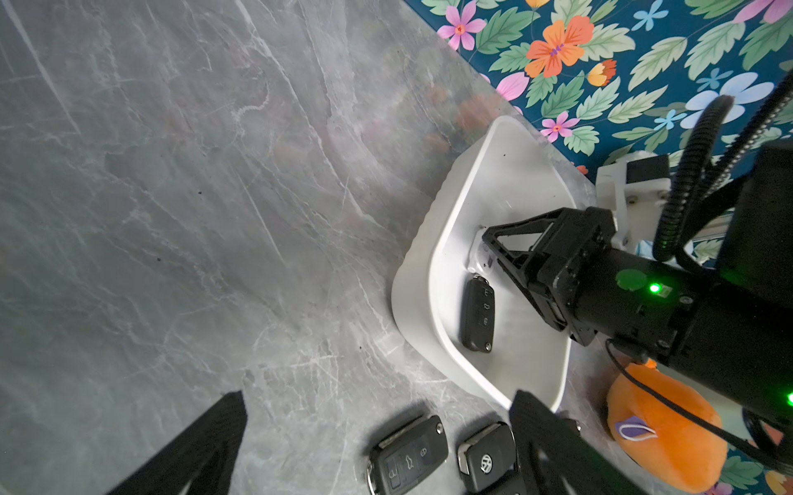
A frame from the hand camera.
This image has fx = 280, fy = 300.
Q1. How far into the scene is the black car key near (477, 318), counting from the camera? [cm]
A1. Roughly 25.8 cm.

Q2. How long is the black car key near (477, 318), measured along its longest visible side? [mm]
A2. Roughly 70 mm.

